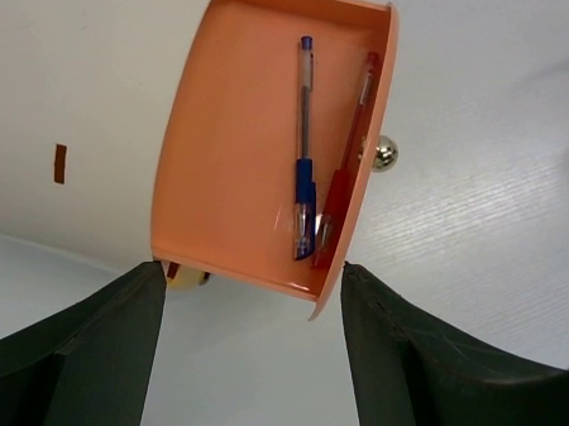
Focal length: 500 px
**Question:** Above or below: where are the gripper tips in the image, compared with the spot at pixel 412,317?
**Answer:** above

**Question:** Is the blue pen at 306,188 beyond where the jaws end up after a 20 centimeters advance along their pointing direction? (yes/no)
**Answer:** no

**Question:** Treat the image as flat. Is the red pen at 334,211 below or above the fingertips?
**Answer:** above

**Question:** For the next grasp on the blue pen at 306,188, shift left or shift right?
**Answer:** right

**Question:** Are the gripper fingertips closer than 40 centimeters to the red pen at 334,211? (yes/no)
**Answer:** yes

